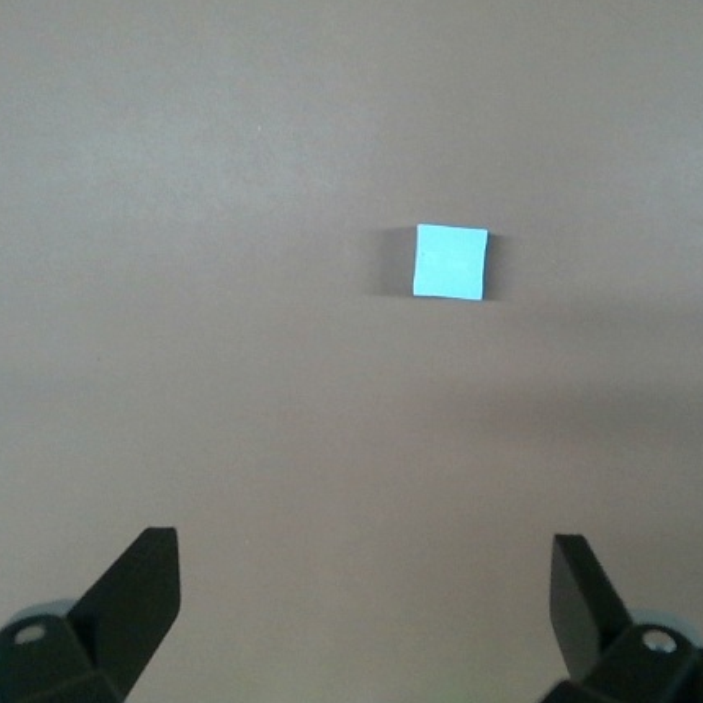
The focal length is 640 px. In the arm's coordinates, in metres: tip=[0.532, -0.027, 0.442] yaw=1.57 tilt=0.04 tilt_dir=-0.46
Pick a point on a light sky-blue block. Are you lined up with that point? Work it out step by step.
Light sky-blue block: at (450, 250)
Spot straight below the gripper: (403, 339)
Error right in the image: about 0.043 m
Error up in the image: about 0.083 m
Image right, in the arm's axes = (cos(yaw), sin(yaw)) = (cos(1.57), sin(1.57)) = (0.001, 1.000)
Image up, in the arm's axes = (-sin(yaw), cos(yaw)) = (-1.000, 0.001)
Move = error right * image right + error up * image up = 0.043 * (0.001, 1.000) + 0.083 * (-1.000, 0.001) = (-0.083, 0.043) m
Target = tip + move = (0.532, -0.027) + (-0.083, 0.043) = (0.449, 0.016) m
Distance to move = sqrt((-0.083)^2 + 0.043^2) = 0.093 m
Lined up (within 0.02 m)? 0.093 >= 0.02, so no
